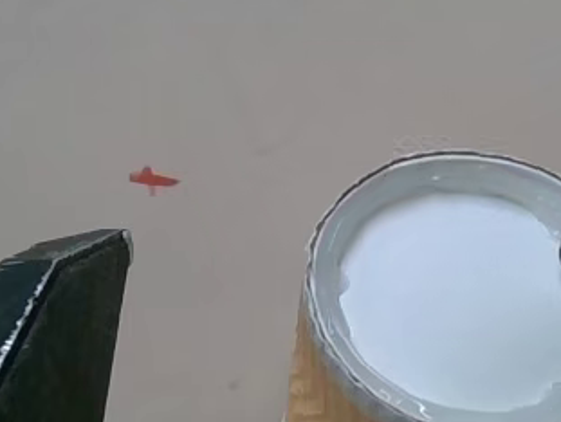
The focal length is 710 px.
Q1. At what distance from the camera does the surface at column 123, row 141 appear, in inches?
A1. 10

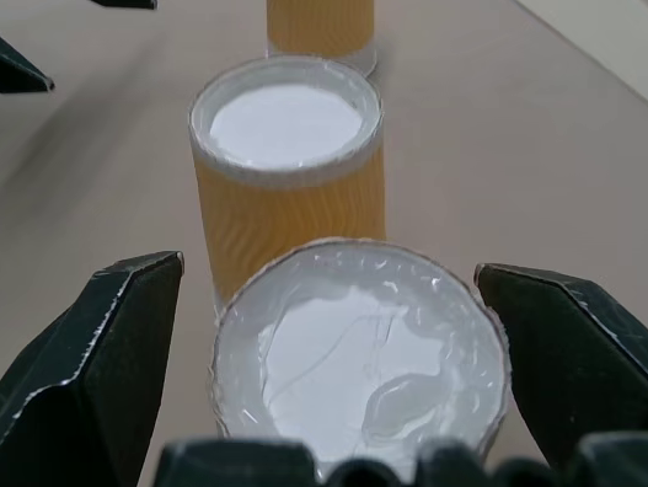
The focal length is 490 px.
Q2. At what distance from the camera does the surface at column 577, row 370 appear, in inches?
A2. 3

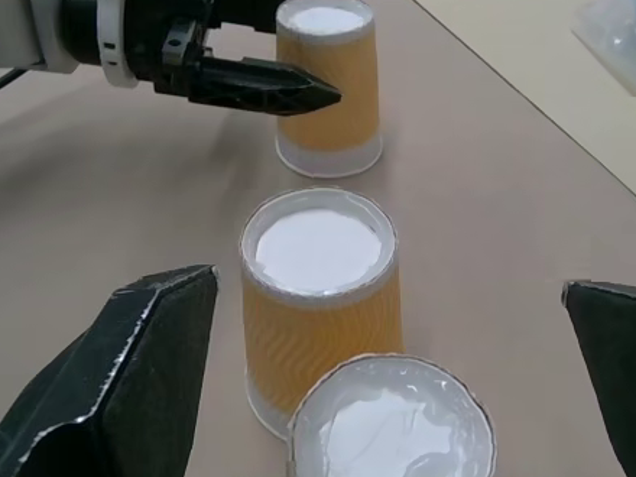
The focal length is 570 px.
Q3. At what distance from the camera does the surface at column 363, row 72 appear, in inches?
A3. 12

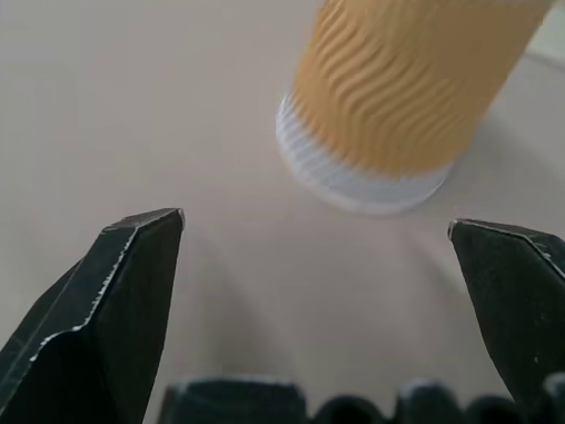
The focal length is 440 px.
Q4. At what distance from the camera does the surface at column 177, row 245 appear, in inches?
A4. 4

